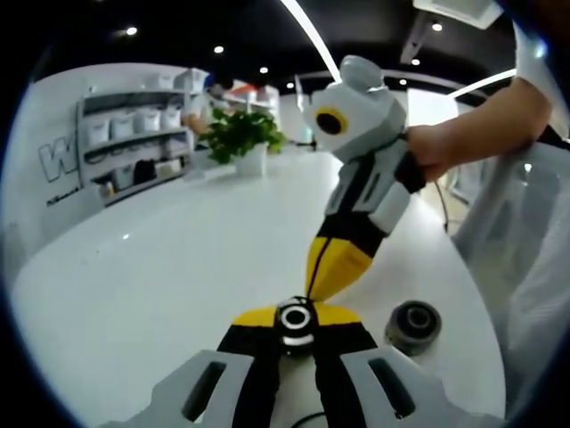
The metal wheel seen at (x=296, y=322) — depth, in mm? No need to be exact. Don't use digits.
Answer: one hundred four millimetres
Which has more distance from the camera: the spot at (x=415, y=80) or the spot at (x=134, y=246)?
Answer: the spot at (x=415, y=80)
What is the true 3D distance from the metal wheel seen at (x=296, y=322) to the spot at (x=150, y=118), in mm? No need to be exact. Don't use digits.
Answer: two thousand three hundred thirty millimetres
